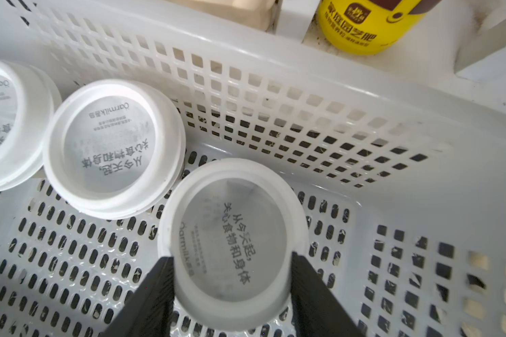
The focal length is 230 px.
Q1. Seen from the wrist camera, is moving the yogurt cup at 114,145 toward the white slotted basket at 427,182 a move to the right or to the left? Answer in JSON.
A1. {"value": "right"}

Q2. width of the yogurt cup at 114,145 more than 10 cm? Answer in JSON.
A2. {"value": false}

